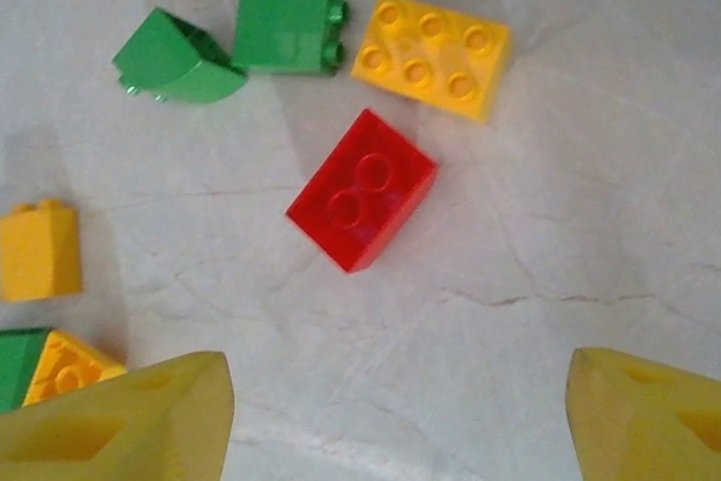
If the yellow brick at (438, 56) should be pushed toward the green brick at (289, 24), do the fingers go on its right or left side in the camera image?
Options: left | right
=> right
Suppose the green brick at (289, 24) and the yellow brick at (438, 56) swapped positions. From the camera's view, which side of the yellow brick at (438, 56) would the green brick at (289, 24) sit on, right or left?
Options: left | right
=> right
